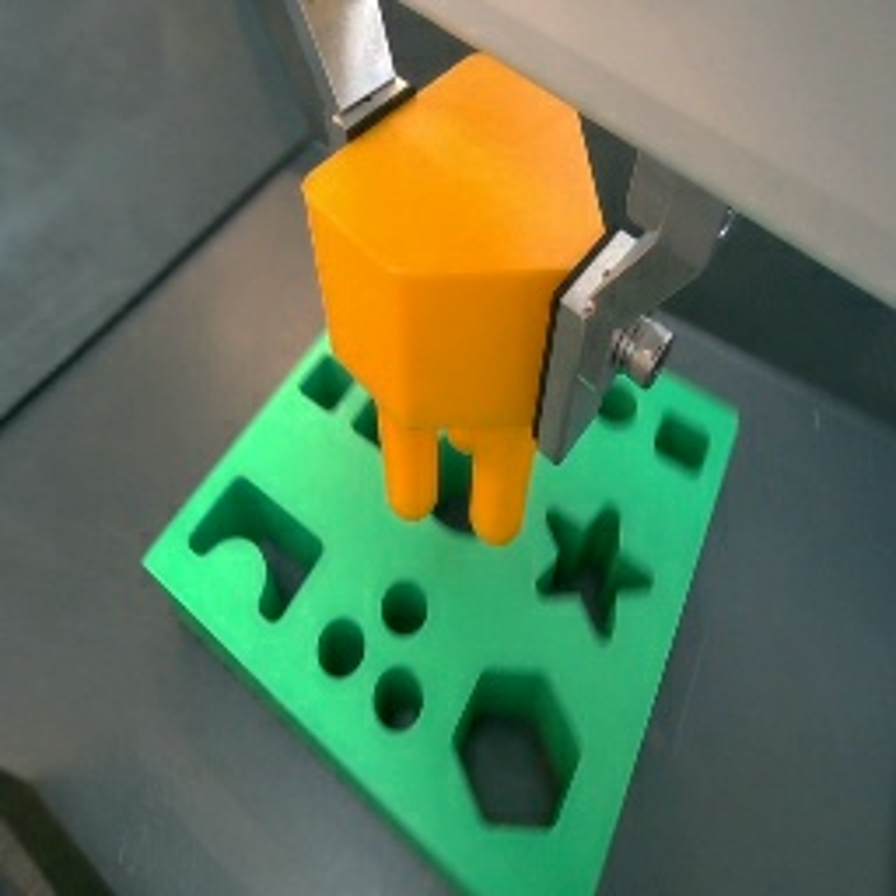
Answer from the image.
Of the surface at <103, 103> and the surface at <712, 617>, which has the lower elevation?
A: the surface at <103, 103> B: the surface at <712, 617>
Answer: B
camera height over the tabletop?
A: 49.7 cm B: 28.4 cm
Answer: B
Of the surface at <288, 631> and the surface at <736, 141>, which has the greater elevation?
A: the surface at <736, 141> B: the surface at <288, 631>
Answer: A
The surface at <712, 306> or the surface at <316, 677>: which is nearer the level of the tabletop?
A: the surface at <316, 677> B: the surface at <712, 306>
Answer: B
